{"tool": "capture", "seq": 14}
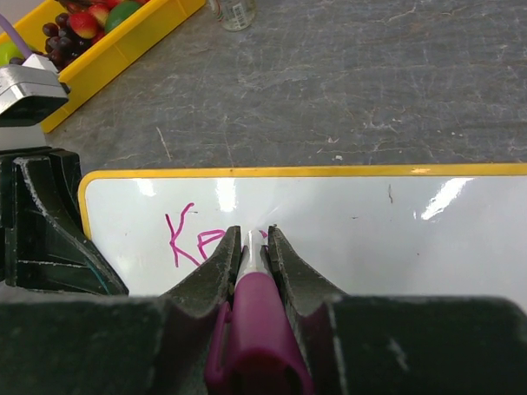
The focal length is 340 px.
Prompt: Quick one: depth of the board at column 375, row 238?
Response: About 193 mm

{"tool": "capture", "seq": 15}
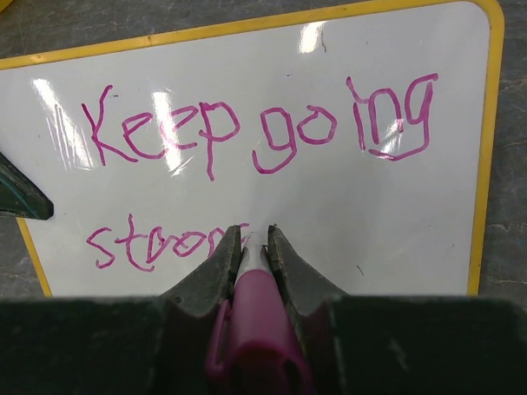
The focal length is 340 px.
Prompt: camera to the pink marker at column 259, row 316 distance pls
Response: About 71 mm

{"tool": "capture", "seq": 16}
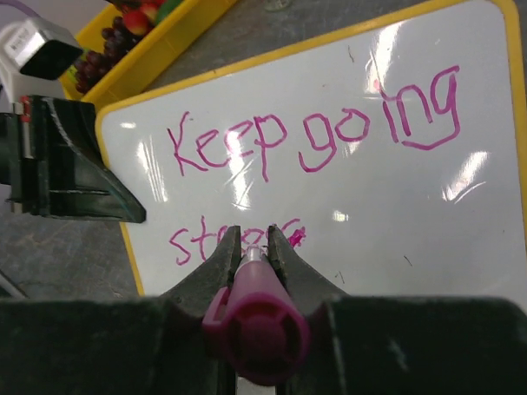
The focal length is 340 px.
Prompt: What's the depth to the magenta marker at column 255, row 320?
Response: About 62 mm

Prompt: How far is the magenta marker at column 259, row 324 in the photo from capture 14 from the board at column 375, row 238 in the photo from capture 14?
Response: About 137 mm

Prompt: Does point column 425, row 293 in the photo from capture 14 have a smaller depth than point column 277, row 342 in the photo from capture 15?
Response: No

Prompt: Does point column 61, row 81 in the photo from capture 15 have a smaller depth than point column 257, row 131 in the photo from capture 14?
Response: Yes

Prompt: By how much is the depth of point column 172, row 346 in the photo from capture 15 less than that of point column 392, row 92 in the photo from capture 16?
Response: 164 mm

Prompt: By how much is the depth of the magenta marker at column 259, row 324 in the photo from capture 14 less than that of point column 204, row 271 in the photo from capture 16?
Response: 25 mm

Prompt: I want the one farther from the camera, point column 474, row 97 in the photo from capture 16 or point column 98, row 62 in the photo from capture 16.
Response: Point column 98, row 62 in the photo from capture 16

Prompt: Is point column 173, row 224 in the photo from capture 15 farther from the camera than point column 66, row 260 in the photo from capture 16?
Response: No

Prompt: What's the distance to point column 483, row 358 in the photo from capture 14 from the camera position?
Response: About 31 mm

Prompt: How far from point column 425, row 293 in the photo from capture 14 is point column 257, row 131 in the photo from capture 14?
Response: About 282 mm

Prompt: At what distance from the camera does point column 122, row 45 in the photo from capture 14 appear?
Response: About 512 mm

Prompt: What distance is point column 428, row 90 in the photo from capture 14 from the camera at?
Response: About 379 mm

